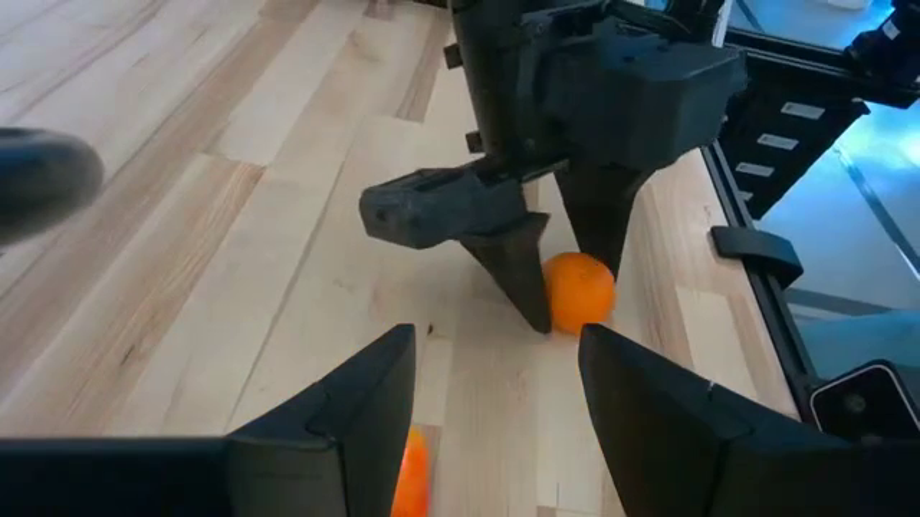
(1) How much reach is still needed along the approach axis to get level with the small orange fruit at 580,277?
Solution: 12.9 cm.
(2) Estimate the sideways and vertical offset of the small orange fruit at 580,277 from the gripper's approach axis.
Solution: Right: 5.0 cm, down: 3.4 cm.
